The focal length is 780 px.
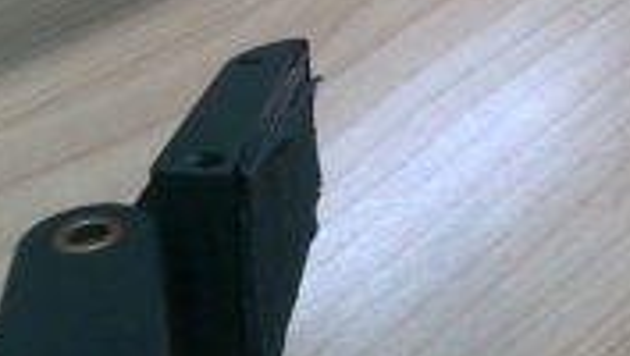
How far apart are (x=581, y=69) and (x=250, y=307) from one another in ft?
0.417

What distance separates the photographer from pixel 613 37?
0.612ft

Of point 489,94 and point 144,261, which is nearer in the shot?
point 144,261

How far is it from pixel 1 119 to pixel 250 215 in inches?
4.14

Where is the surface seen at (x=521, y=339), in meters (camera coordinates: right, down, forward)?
(0.041, 0.032, 0.151)

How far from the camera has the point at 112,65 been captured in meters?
0.176

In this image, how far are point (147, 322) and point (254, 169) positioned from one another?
2.1cm

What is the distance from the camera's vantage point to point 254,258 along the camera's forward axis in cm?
8.3

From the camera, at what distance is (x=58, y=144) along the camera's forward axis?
0.548 ft

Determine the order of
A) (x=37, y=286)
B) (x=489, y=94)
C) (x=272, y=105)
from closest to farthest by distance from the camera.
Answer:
(x=37, y=286), (x=272, y=105), (x=489, y=94)

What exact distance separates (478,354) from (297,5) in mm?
91

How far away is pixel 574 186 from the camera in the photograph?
0.167 metres

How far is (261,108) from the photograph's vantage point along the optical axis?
0.093 m

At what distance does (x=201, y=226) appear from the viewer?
3.23 inches

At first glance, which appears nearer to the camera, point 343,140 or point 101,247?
point 101,247

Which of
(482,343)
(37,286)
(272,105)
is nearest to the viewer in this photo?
(37,286)

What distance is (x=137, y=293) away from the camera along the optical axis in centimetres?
7.1

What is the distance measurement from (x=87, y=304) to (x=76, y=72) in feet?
0.374

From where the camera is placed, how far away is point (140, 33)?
0.180m

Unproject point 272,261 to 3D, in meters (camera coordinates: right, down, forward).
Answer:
(-0.004, 0.009, 0.090)

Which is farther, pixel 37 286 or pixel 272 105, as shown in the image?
pixel 272 105

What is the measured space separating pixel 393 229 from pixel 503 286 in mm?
25

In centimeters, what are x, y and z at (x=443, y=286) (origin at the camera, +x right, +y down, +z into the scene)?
(2.6, 2.2, 15.6)
